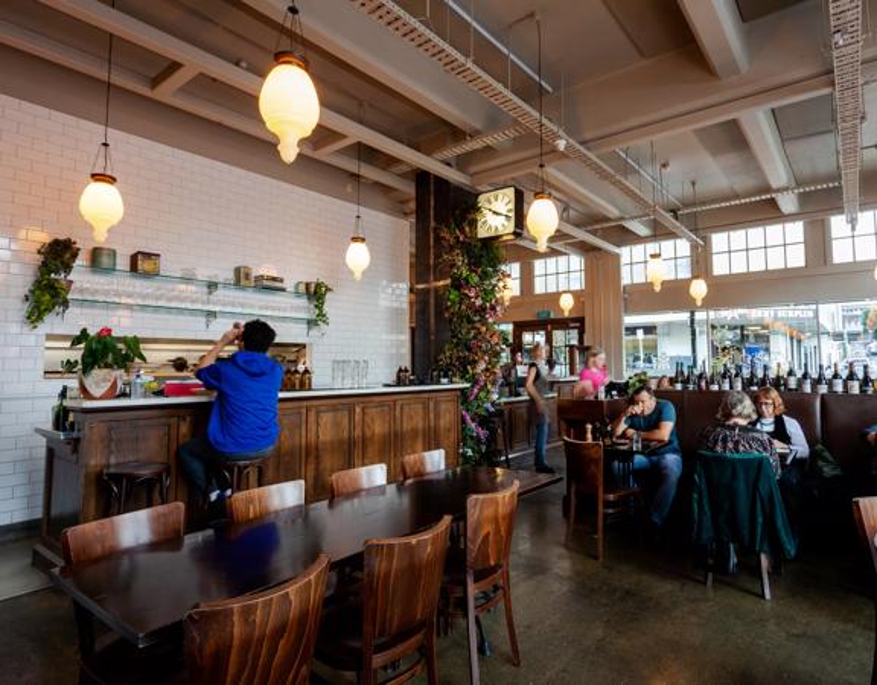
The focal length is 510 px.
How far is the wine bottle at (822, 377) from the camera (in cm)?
542.0
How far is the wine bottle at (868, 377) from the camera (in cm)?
530.7
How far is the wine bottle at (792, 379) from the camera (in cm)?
554.5
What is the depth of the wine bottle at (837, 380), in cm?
523.4
